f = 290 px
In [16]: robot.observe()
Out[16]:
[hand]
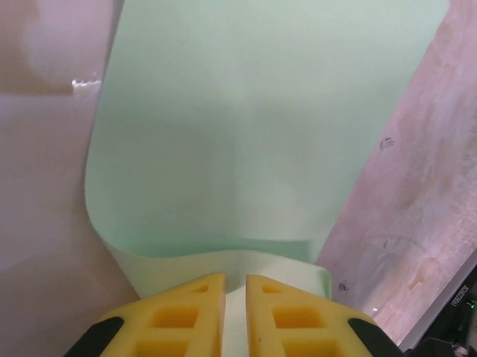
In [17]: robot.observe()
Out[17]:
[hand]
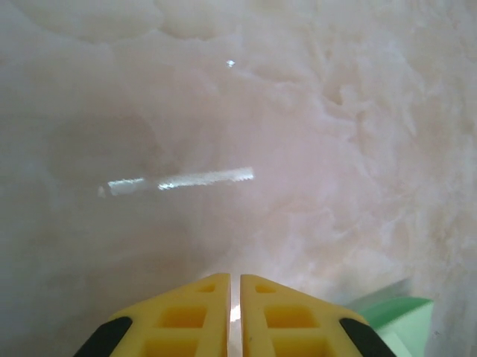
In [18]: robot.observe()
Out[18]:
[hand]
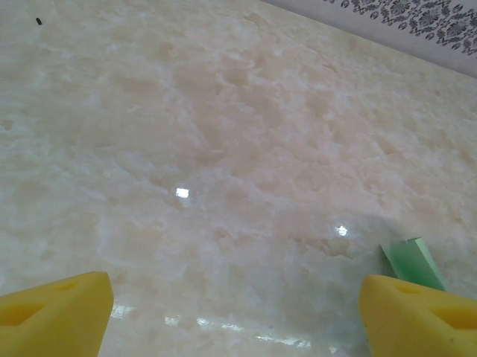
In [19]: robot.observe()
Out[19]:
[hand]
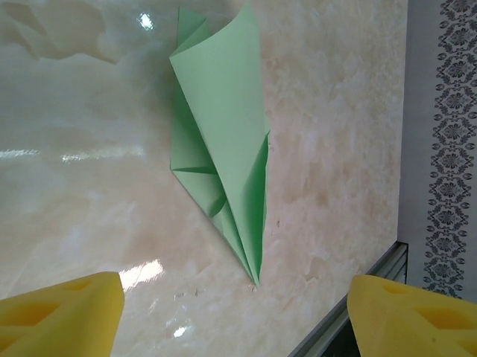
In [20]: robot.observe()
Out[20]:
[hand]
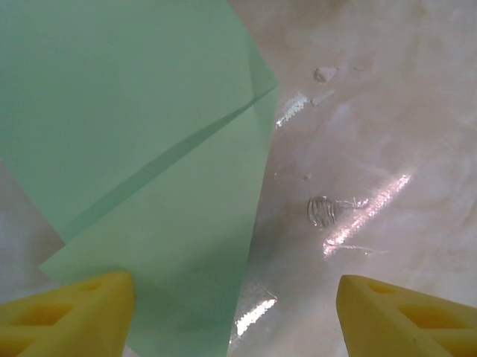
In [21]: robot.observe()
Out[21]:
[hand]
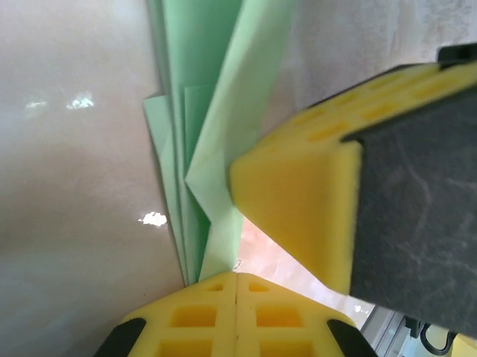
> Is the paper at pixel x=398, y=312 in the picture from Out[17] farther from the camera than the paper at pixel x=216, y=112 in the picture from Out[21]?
yes
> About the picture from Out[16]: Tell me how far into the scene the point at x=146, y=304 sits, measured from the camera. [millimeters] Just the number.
70
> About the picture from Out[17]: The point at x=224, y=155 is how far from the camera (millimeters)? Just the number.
104
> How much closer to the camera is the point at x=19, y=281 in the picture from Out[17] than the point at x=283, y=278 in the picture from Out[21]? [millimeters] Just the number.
44
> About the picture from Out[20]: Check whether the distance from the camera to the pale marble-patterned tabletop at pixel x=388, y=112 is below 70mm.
no
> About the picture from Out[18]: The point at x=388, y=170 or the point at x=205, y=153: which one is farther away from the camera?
point at x=388, y=170
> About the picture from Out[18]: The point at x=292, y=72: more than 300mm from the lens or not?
yes
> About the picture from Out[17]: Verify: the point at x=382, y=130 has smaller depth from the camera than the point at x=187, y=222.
no
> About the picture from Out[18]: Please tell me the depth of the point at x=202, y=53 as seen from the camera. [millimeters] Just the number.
439
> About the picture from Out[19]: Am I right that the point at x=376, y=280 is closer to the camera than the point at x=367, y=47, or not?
yes
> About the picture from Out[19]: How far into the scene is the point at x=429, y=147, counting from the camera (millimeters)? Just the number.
615
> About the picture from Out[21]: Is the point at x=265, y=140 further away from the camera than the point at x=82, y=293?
yes
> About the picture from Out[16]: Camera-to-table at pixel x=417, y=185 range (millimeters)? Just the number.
189
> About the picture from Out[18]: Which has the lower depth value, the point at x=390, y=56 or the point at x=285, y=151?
point at x=285, y=151
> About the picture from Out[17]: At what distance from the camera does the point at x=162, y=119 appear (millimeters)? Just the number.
91
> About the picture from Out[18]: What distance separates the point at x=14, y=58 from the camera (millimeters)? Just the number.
357
